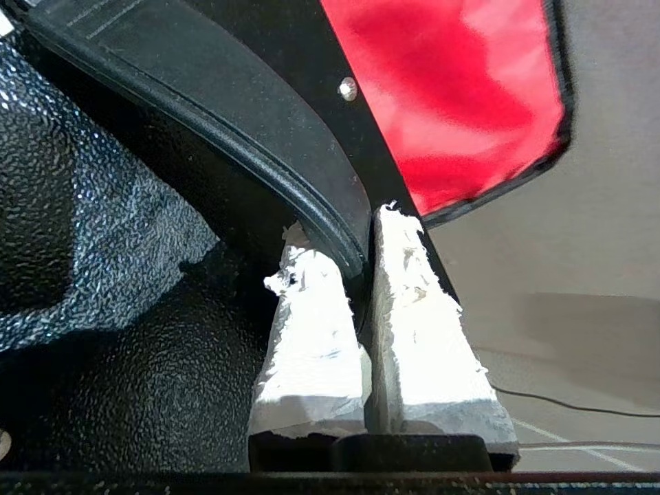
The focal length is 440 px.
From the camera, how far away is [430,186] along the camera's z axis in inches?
12.79

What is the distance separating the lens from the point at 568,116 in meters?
0.29

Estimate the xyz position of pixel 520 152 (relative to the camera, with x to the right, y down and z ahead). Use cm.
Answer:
(12.8, -6.4, 30.3)

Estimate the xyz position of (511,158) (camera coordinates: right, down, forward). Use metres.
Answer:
(0.124, -0.061, 0.305)

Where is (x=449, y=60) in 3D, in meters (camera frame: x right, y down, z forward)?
(0.070, -0.110, 0.262)

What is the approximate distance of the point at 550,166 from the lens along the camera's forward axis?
0.32 meters

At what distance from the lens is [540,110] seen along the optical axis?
0.920 feet

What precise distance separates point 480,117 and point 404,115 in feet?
0.16

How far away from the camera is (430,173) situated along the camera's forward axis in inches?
12.50

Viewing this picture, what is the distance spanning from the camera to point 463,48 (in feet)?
0.84

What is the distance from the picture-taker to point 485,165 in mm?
309

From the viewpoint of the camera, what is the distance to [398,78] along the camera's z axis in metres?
0.27

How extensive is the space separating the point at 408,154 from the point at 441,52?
70 millimetres

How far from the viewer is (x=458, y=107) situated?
0.925 ft
